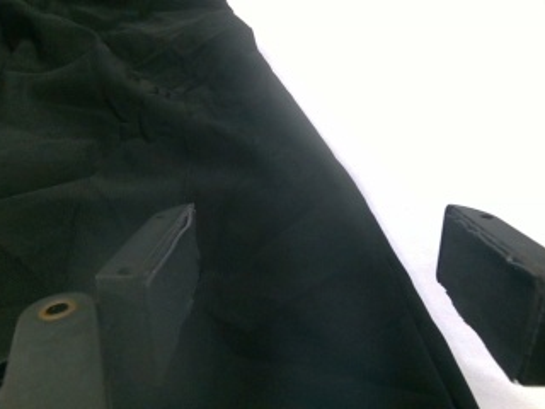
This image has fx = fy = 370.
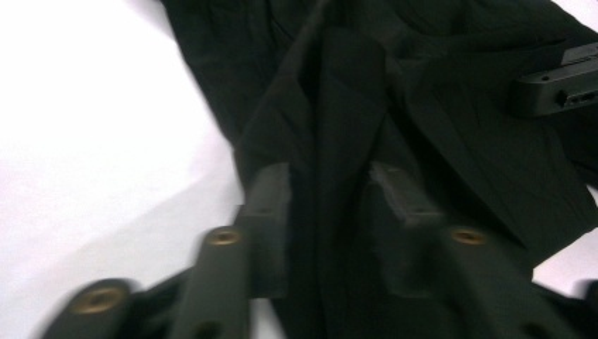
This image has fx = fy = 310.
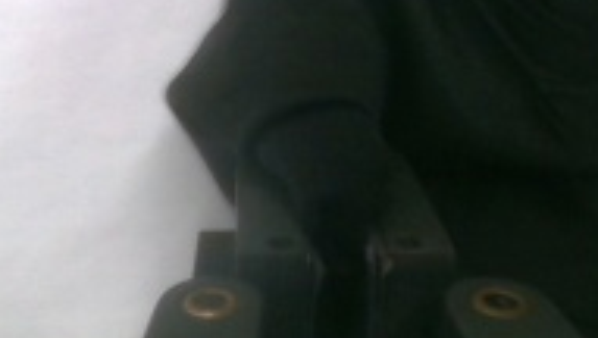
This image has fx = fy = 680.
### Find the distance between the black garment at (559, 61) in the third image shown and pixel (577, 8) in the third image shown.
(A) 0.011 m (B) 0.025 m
(A)

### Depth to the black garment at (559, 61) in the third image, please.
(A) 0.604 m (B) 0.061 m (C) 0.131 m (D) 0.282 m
(C)

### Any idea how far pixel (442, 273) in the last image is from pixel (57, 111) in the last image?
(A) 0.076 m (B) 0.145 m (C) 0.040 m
(A)

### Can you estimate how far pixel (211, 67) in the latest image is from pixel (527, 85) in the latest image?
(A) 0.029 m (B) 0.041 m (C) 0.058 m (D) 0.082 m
(C)

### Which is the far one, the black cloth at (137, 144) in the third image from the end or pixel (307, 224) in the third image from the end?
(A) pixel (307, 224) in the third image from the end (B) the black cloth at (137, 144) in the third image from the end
(B)

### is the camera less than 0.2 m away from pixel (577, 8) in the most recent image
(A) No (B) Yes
(B)

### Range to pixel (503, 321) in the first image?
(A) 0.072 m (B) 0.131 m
(A)

